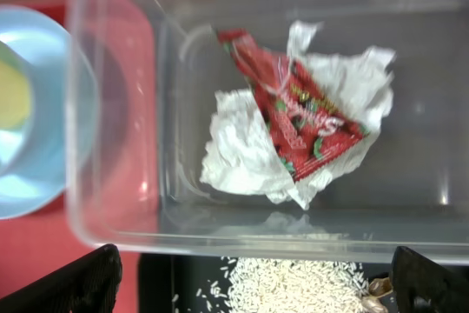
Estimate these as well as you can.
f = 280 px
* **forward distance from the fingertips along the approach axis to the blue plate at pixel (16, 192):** 141 millimetres
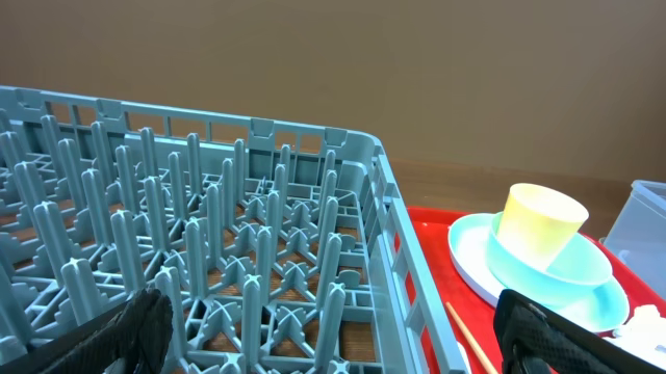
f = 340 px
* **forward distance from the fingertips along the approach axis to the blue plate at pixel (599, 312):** 170 millimetres
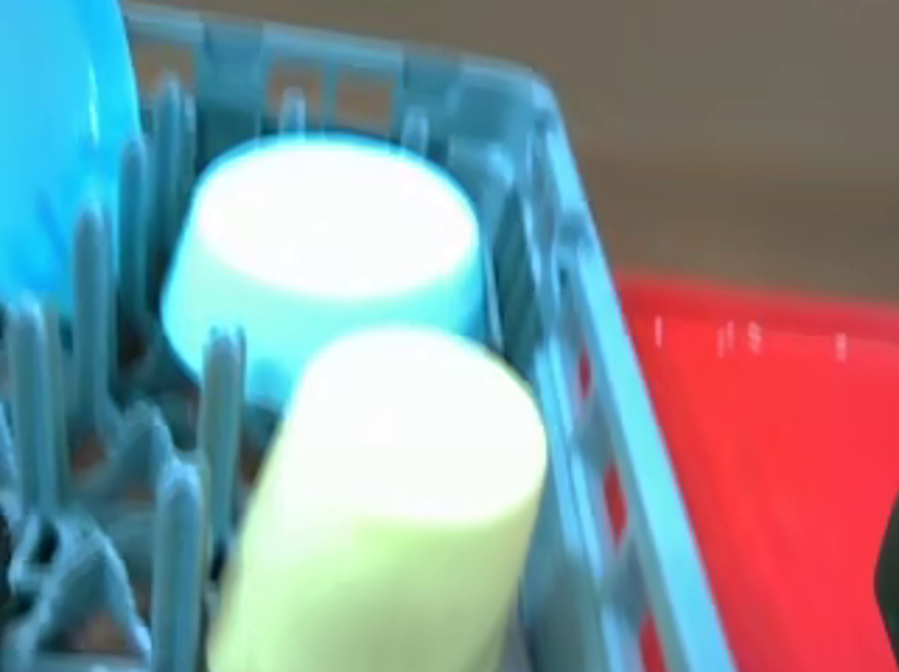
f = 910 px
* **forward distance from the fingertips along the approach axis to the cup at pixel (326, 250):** 189 millimetres
